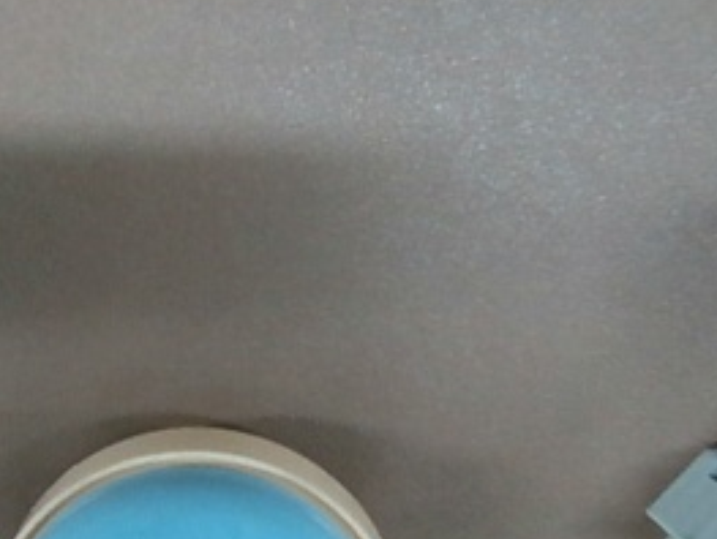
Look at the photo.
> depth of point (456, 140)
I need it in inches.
Estimated at 6.9 in.
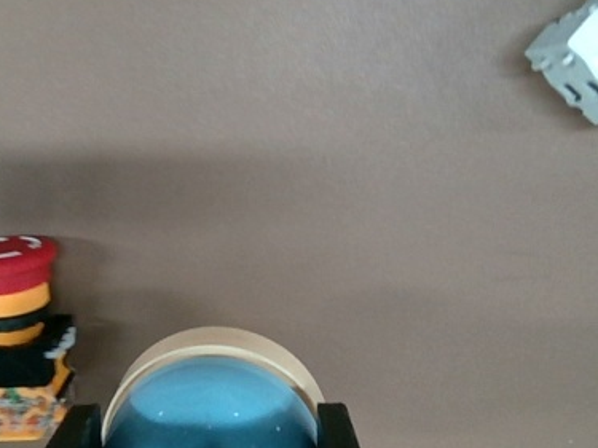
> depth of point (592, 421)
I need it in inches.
Estimated at 11.0 in.
